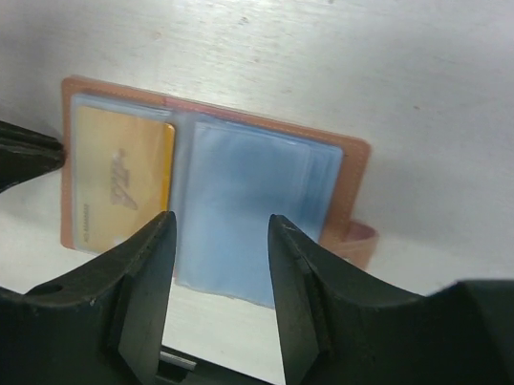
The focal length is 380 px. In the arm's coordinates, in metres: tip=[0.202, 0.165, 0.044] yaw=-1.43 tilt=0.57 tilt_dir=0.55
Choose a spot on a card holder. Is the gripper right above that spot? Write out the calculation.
Card holder: at (235, 169)
Going straight down, the gripper lands at: (245, 178)
Offset right in the picture ≈ -0.004 m
Offset up in the picture ≈ 0.005 m
Picture right, in the arm's axes = (cos(yaw), sin(yaw)) = (cos(-1.43), sin(-1.43)) = (0.140, -0.990)
Picture up, in the arm's axes = (-sin(yaw), cos(yaw)) = (0.990, 0.140)
Move = offset right × picture right + offset up × picture up = -0.004 × (0.140, -0.990) + 0.005 × (0.990, 0.140) = (0.004, 0.005) m
Target = tip + move = (0.202, 0.165) + (0.004, 0.005) = (0.206, 0.170) m
Length of the move = √(0.004² + 0.005²) = 0.006 m
Lined up (within 0.02 m)? 0.006 < 0.02, so yes
